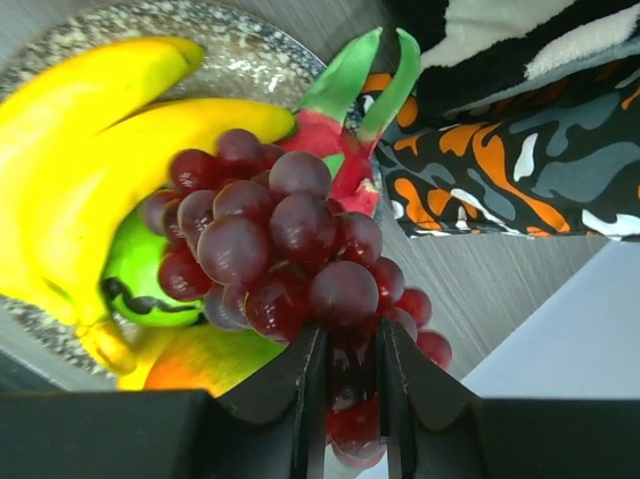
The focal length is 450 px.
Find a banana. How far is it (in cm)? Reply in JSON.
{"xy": [97, 181], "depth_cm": 21.0}
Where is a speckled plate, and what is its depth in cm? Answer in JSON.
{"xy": [256, 63], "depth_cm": 29.7}
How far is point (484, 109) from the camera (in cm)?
24.5
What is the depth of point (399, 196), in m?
0.349
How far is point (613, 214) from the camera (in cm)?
17.9
